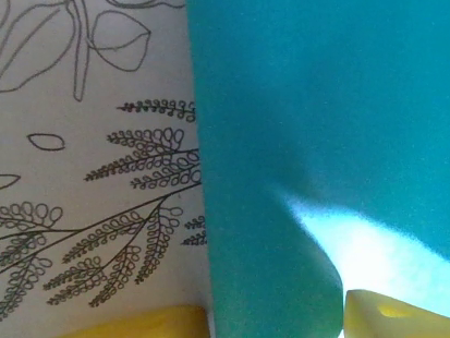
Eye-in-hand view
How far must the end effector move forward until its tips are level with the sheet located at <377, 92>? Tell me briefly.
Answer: Roughly 1.1 centimetres ahead of the tips.
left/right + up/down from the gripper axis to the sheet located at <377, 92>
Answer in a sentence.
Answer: Shift 2.1 centimetres to the right and 4.7 centimetres up.
